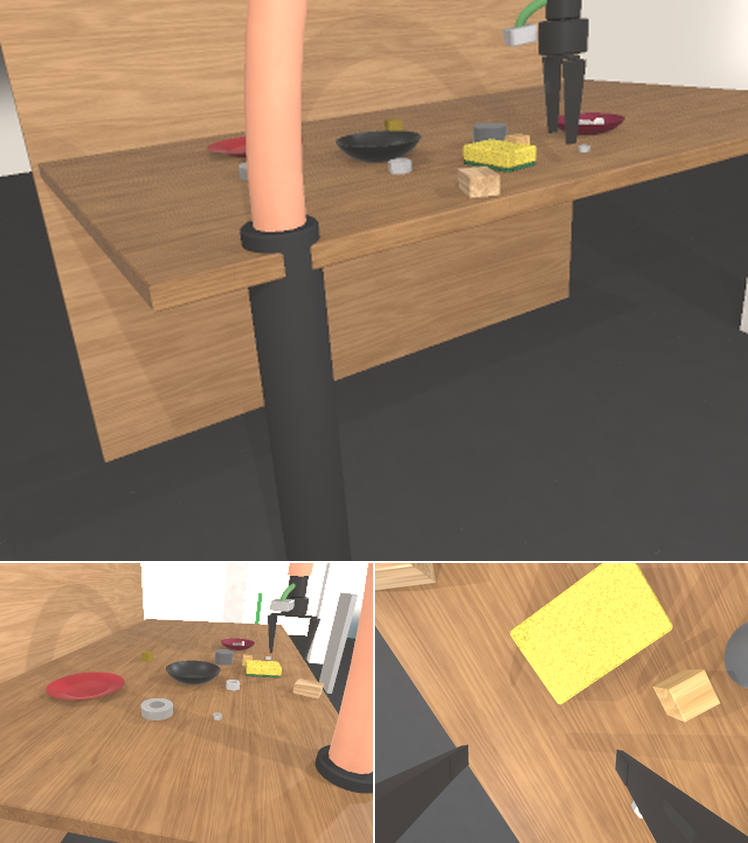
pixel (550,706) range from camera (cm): 17.9
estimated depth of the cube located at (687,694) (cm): 14.8
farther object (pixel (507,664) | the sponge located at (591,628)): pixel (507,664)
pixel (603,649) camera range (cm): 14.2
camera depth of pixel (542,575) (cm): 16.4
